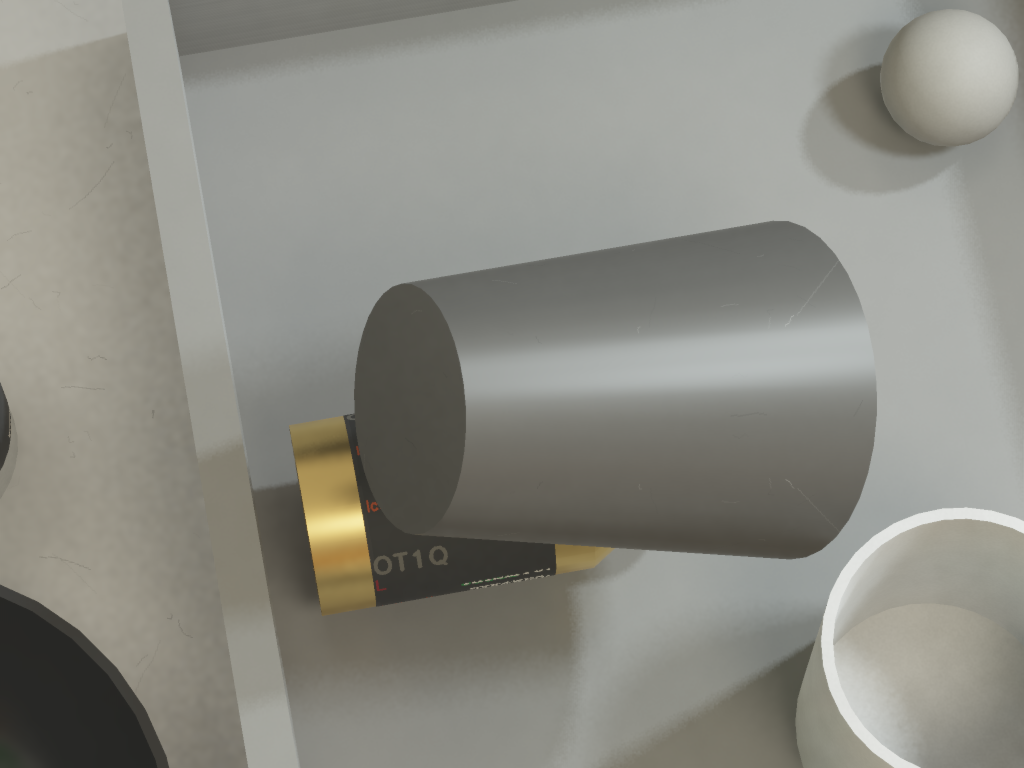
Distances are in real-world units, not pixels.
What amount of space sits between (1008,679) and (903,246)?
13.3 centimetres

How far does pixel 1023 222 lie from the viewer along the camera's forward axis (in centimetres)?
101.3

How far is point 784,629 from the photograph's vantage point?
0.97 m

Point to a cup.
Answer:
(626, 398)

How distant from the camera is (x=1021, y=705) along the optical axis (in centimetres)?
95.8

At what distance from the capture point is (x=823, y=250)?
88.4cm

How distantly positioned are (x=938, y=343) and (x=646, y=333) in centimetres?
17.4

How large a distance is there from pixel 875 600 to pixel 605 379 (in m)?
0.15

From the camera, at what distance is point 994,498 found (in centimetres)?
98.4

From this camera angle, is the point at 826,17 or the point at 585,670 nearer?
the point at 585,670

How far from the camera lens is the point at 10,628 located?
93.2 centimetres

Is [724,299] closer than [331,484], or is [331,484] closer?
[724,299]

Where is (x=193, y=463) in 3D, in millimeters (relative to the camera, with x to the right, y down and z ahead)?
(-91, 23, 989)

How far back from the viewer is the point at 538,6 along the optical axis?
3.402ft

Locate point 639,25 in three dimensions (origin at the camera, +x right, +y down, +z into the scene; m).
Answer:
(0.038, -0.107, 1.035)

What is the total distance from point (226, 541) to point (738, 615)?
0.16 m

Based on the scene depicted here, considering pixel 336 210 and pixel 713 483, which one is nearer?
pixel 713 483

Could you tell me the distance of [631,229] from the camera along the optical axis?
101.2 cm
